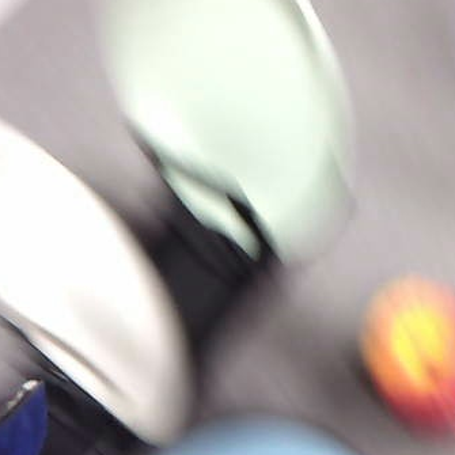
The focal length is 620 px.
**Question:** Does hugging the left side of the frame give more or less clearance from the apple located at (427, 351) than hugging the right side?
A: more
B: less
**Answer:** A: more

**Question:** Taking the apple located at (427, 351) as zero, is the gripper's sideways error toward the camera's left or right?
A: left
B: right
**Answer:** A: left

